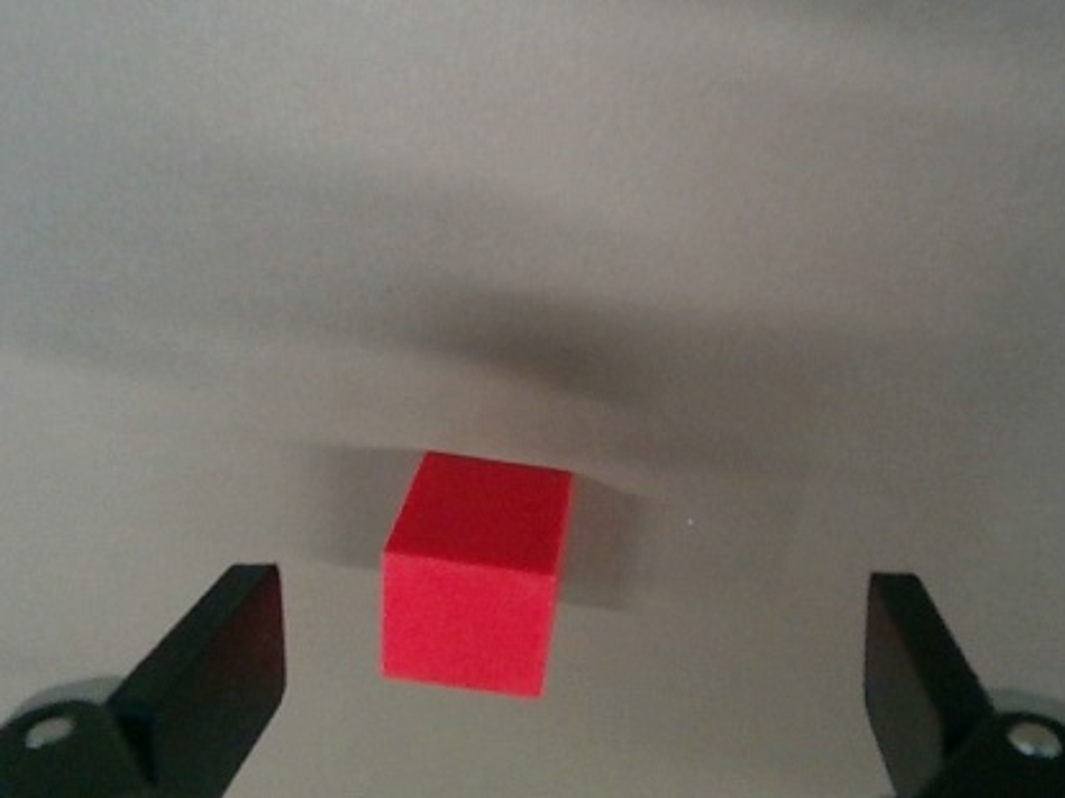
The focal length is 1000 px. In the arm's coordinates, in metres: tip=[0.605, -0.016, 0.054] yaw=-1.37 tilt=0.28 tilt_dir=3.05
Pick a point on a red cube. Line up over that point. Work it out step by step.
Red cube: at (472, 548)
Where the gripper would land: (610, 452)
Gap right in the image ~ -0.025 m
Gap up in the image ~ -0.006 m
Image right, in the arm's axes = (cos(yaw), sin(yaw)) = (cos(-1.37), sin(-1.37)) = (0.199, -0.980)
Image up, in the arm's axes = (-sin(yaw), cos(yaw)) = (0.980, 0.199)
Move = gap right * image right + gap up * image up = -0.025 * (0.199, -0.980) + (-0.006) * (0.980, 0.199) = (-0.011, 0.023) m
Goal = tip + move = (0.605, -0.016) + (-0.011, 0.023) = (0.594, 0.007) m
Distance to move = sqrt((-0.011)**2 + 0.023**2) = 0.025 m
Lined up to begin with (within 0.02 m)? 0.025 >= 0.02, so no
